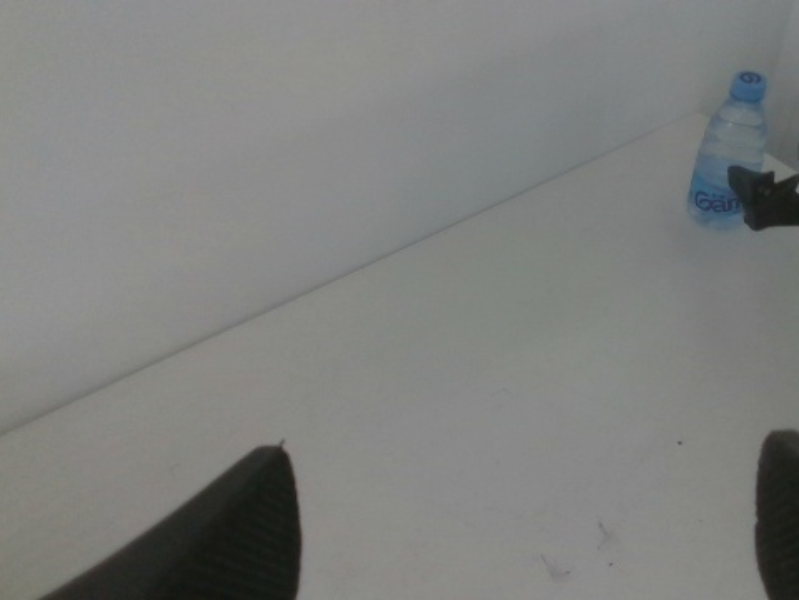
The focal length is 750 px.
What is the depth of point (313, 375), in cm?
67.7
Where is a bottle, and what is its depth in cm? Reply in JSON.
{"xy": [733, 140], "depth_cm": 72.3}
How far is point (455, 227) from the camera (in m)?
0.80
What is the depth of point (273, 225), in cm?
67.3
